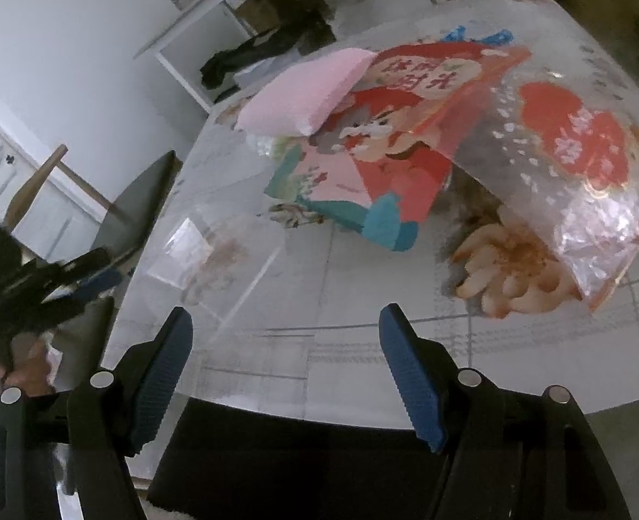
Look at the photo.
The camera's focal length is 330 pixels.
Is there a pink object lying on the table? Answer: Yes, there is.
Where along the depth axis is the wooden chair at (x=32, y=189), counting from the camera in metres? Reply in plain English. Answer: 0.648 m, roughly.
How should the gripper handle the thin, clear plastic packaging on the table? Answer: Pinch it gently by an edge.
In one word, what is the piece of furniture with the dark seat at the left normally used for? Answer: Sitting
